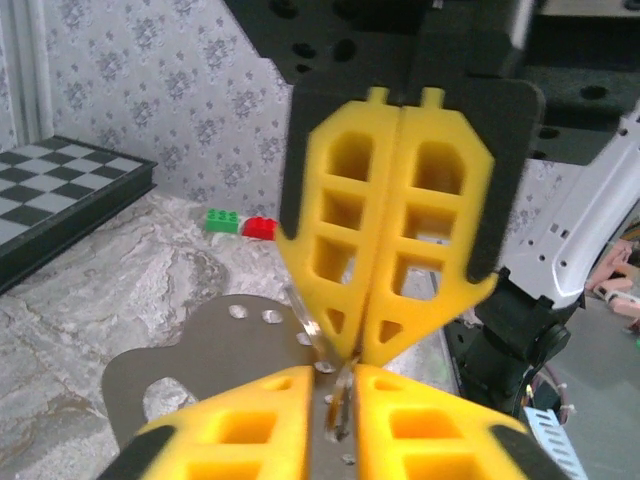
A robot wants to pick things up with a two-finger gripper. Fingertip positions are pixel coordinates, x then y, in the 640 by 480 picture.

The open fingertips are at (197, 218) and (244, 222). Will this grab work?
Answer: Yes

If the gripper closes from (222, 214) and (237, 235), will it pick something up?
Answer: Yes

